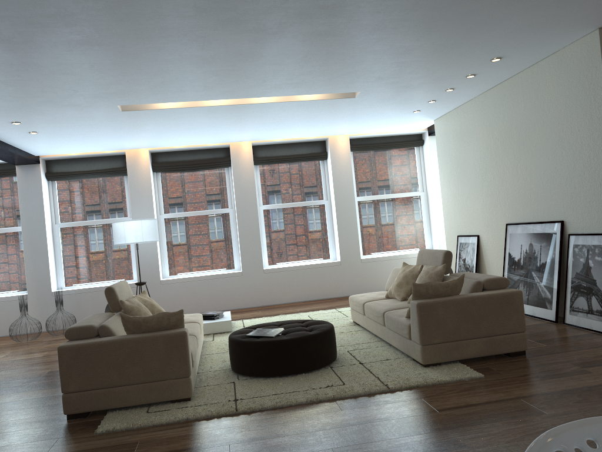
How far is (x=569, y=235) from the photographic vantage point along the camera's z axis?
578 centimetres

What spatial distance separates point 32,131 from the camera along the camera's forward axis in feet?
23.2

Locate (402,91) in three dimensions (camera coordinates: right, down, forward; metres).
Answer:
(1.33, -1.76, 6.84)

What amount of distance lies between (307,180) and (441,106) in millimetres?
3057

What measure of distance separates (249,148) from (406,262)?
3658mm

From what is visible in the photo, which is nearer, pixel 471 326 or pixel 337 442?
pixel 337 442

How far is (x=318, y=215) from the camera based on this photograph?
10.1 metres

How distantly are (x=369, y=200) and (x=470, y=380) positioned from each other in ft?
20.8

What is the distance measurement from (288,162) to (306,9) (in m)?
5.92

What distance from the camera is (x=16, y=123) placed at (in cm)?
654

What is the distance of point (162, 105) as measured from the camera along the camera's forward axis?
6.56 m

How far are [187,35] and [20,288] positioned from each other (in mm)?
6902

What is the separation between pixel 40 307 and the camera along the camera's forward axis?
896 cm

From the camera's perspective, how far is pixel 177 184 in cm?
972

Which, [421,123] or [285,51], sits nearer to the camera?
[285,51]

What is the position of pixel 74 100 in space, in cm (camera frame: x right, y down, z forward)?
(-252, -140, 582)

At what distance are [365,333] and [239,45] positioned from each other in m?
3.52

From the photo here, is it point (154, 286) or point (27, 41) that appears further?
point (154, 286)

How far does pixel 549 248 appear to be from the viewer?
6.07 metres

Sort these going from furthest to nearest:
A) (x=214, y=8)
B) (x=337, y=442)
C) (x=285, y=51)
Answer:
(x=285, y=51), (x=214, y=8), (x=337, y=442)

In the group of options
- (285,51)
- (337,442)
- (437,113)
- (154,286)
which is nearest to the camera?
(337,442)

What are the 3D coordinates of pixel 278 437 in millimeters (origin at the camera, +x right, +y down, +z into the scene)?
(-141, 1353, 3337)

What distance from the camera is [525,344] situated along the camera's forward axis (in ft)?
15.3
